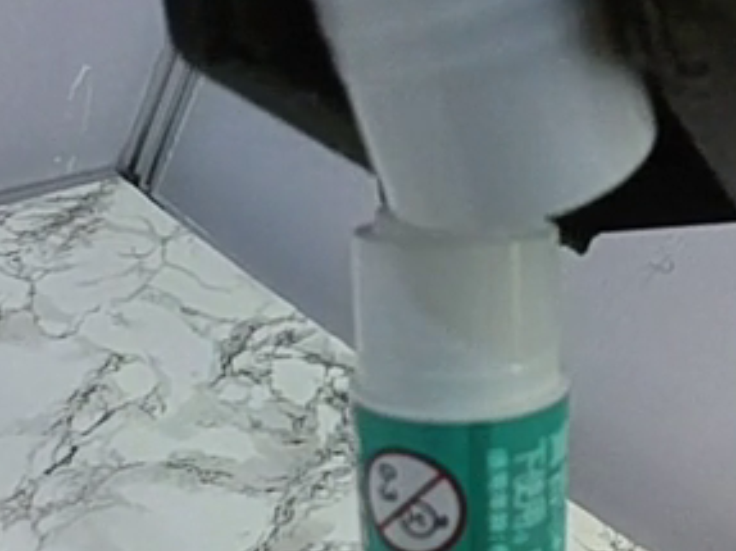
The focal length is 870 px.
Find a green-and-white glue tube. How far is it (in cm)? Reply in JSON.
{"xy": [460, 383], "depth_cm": 6.9}
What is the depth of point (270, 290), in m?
0.762
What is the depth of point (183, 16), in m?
0.050
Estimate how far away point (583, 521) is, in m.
0.625
